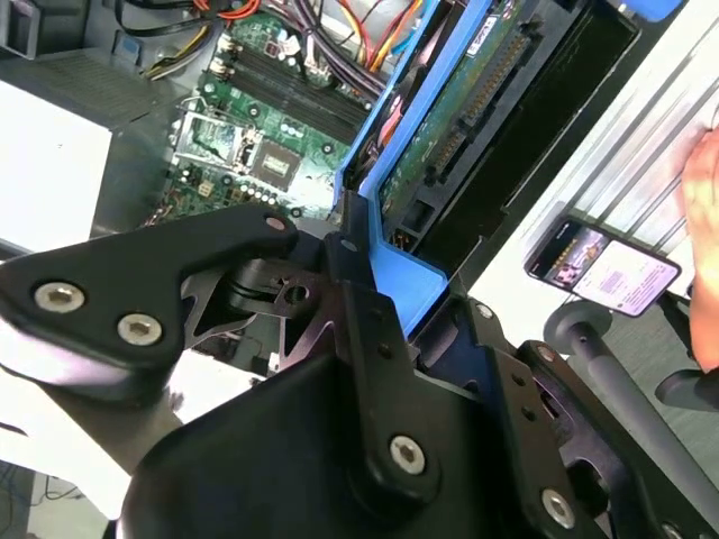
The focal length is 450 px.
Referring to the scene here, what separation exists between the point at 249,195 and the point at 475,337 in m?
0.377

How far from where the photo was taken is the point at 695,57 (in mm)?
395

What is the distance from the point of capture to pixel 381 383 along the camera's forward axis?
0.074 metres

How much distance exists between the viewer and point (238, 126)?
41.1 cm

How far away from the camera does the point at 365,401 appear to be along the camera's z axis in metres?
0.069

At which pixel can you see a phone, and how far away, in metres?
(601, 263), 0.487 metres

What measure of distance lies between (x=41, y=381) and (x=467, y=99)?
11.6cm

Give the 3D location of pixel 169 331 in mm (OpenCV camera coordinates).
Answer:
(-29, 10, 69)

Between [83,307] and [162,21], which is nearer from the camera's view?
[83,307]

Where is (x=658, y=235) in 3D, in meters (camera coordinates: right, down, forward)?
(0.330, -0.035, 0.483)

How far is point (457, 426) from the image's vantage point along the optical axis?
8.2 cm

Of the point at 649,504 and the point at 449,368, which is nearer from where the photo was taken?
the point at 649,504

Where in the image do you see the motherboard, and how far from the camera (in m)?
[260,145], 0.422 m

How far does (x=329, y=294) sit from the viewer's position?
99 millimetres

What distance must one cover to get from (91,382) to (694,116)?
0.532 metres

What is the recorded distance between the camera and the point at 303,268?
10.6 cm

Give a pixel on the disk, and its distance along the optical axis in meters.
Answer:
[449,124], 0.128 meters

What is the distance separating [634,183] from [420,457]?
0.491 meters

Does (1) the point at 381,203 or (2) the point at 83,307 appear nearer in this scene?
(2) the point at 83,307

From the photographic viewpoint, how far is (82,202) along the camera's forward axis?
303 mm
